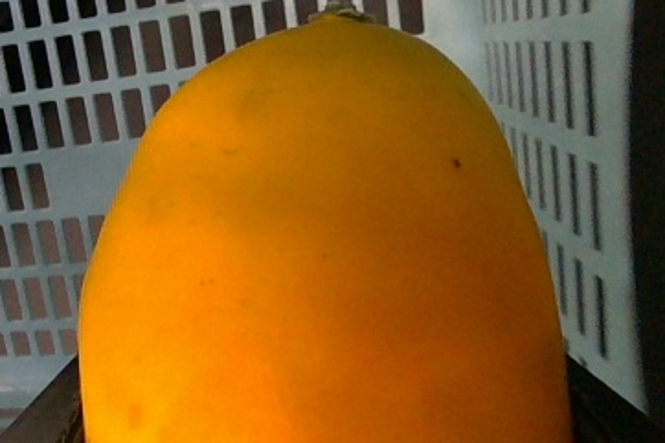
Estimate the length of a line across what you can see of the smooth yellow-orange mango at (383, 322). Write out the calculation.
Physical size ≈ 5.2 cm
Opposite edges: (80, 333), (557, 317)
Size in the image = √((557 − 80)² + (333 − 317)²) = 477 px
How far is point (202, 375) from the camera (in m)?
0.070
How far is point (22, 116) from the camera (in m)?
0.335
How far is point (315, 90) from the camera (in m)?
0.076
